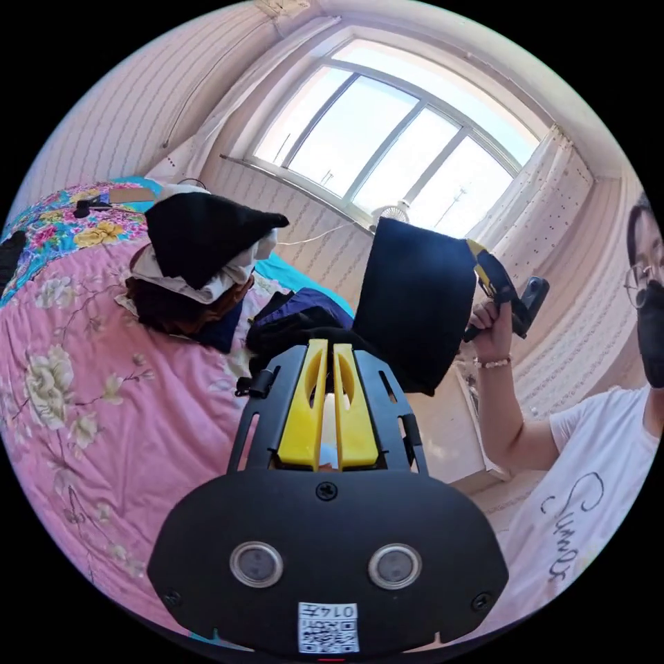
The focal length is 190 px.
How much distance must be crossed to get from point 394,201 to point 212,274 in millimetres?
1480

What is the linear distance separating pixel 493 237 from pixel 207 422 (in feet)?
5.460

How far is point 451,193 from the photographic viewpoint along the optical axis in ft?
3.431

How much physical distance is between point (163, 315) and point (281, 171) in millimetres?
1608

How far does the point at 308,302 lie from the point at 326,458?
462 mm

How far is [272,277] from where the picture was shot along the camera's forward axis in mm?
778

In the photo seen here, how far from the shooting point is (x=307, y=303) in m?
0.625

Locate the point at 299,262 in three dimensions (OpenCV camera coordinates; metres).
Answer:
(-0.264, -0.585, 1.416)

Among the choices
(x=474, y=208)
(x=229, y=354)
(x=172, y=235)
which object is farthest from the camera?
(x=474, y=208)

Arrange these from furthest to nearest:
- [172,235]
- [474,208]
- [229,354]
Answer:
1. [474,208]
2. [229,354]
3. [172,235]

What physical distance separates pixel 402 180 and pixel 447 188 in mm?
347

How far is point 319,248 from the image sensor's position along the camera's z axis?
1.355 m

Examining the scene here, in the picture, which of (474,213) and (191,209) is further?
(474,213)

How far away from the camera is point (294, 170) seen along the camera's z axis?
125.9 cm

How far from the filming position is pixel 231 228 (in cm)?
33.5

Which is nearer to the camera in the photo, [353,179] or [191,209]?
[191,209]

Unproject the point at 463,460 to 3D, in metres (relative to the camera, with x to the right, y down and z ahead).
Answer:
(0.618, 0.578, 0.690)

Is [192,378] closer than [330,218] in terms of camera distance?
Yes

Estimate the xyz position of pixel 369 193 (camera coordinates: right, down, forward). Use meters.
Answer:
(0.283, -1.135, 1.258)

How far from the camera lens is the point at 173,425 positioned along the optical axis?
0.245 m

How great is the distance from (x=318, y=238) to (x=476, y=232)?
1156 mm

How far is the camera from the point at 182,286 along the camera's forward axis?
313 mm

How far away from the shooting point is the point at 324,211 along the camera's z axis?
124.0 centimetres
